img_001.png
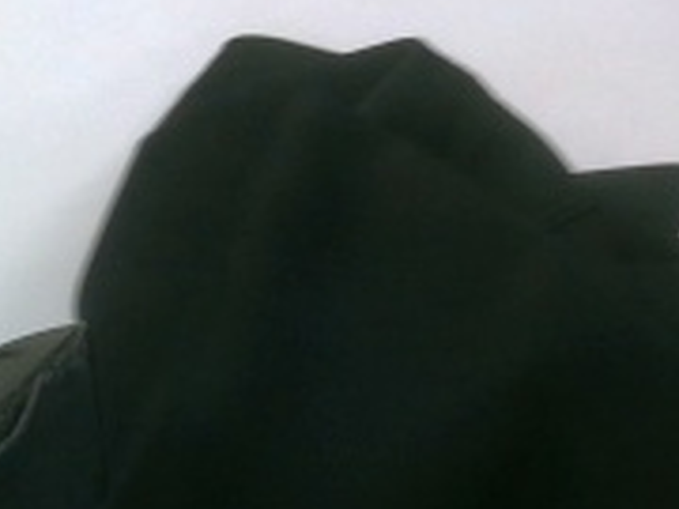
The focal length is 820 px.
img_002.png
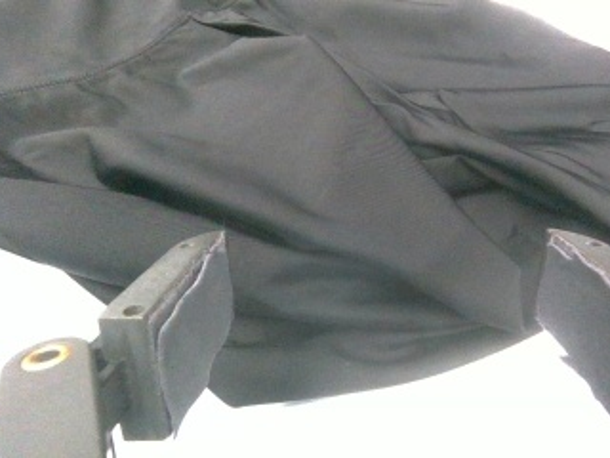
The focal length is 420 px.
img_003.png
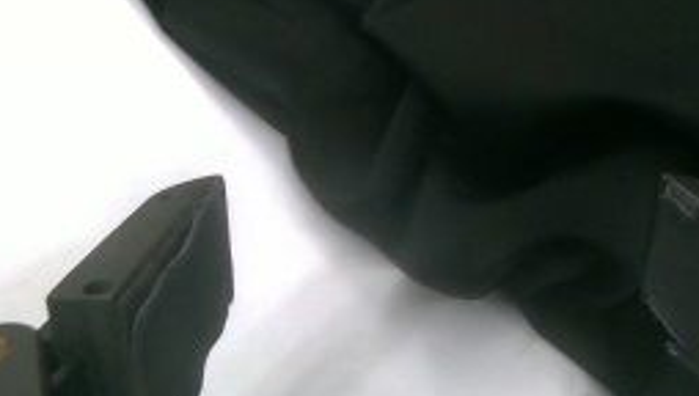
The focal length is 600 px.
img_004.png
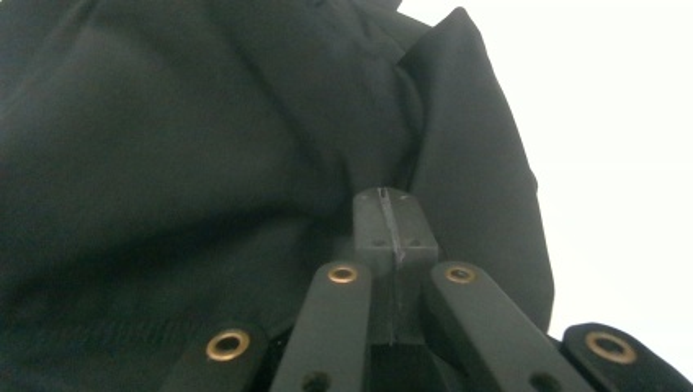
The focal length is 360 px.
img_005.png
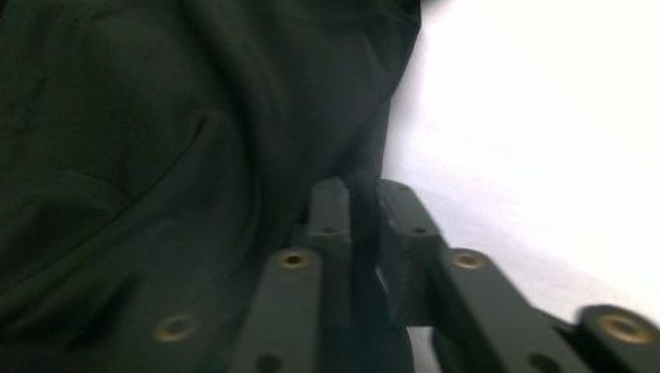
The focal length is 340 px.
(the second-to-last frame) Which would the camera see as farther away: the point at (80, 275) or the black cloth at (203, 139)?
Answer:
My answer is the black cloth at (203, 139).
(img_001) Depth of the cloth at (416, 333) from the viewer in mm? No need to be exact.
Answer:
Maybe 188 mm.
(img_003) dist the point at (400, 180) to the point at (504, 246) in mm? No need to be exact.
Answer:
Roughly 31 mm in a straight line.
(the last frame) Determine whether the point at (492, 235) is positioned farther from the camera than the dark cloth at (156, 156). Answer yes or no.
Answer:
no
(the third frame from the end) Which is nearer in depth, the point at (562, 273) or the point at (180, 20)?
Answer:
The nearer one is the point at (562, 273).
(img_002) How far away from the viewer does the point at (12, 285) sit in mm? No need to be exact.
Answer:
It's about 149 mm away.
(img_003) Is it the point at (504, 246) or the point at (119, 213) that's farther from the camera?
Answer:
The point at (119, 213) is deeper.
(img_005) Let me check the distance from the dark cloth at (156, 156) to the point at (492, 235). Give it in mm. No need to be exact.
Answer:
About 152 mm.
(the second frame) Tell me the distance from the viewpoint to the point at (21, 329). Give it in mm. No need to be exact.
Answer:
It's roughly 145 mm from the lens.
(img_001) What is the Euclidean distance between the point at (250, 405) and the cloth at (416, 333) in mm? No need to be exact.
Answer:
Close to 42 mm.
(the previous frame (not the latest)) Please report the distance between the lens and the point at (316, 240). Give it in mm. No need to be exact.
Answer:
131 mm, roughly.
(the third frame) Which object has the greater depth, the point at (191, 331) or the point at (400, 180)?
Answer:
The point at (400, 180) lies farther out.
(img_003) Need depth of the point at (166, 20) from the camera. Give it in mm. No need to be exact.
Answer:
203 mm.
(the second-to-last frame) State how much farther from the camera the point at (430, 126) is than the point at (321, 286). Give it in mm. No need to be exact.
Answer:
About 77 mm further away.
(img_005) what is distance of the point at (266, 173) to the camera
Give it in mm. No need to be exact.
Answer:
It's about 145 mm away.
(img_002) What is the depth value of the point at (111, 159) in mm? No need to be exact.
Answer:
It's 179 mm away.
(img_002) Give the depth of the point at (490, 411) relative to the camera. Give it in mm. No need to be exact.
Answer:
It's 137 mm away.
